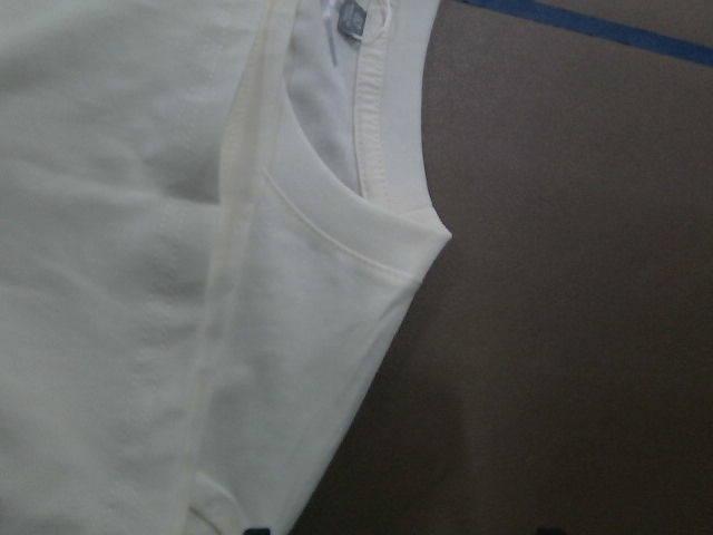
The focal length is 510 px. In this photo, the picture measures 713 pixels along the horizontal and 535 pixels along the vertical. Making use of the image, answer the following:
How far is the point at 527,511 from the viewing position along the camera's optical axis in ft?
0.626

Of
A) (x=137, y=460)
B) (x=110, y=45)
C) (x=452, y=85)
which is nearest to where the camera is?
(x=137, y=460)

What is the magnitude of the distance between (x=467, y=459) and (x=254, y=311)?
3.76 inches

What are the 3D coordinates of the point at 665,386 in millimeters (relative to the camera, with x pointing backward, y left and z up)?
(-210, -126, -49)

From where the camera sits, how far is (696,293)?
0.220 metres

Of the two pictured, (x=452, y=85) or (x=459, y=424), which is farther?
(x=452, y=85)

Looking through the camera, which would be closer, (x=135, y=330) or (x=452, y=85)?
(x=135, y=330)

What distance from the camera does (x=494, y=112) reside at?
21.9 cm

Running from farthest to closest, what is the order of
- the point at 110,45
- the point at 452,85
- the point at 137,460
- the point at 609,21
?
1. the point at 609,21
2. the point at 452,85
3. the point at 110,45
4. the point at 137,460

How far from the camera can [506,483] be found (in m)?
0.191

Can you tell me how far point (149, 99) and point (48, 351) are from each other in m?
0.097

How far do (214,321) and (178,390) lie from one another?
0.086 ft

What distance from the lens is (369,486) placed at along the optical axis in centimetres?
18.3

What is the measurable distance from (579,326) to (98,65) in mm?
212

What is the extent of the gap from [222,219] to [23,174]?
70mm

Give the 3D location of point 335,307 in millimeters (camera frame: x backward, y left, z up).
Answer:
(-192, 8, -15)

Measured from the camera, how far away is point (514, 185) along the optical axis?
21.4 cm

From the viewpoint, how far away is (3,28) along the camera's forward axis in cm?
18.8

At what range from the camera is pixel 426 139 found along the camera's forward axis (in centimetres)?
21.0

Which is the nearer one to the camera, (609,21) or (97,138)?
(97,138)

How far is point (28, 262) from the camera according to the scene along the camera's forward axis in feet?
0.583

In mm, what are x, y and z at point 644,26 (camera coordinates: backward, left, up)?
(-242, -135, 113)

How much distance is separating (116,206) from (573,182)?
183 millimetres
